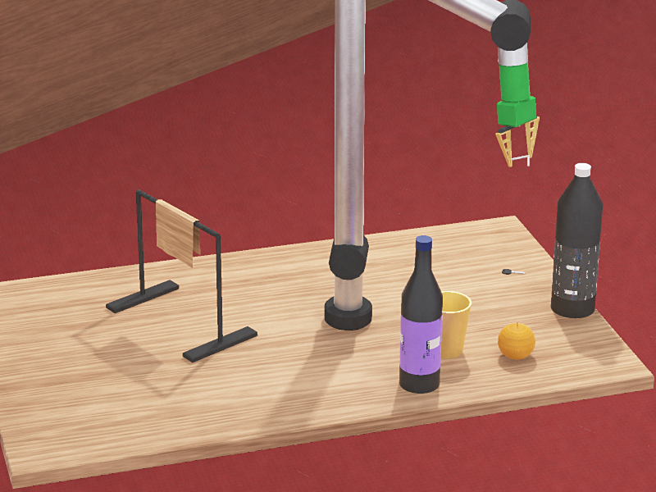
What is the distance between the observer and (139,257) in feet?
12.608

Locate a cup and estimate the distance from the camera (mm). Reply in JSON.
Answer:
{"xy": [454, 323], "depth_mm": 3642}

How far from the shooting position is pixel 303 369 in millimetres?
3649

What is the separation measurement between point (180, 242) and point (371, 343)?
1.370ft

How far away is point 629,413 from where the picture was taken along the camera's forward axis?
488.4 centimetres

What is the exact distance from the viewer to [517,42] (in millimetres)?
3519

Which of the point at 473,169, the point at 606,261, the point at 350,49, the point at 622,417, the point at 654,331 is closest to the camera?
the point at 350,49

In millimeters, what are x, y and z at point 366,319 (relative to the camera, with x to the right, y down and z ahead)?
(76, 144, 3786)

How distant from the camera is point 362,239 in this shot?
3.726 metres

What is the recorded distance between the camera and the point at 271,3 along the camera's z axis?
704.5 cm

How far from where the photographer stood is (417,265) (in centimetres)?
348.1

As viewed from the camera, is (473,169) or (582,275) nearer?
(582,275)

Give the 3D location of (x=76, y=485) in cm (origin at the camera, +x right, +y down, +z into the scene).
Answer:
(-59.6, 56.7, 458.6)

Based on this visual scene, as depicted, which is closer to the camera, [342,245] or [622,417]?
[342,245]

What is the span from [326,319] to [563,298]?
47.1 cm

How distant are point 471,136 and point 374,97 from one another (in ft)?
1.494

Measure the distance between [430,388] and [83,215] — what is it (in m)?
2.510

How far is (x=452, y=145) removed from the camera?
6355mm
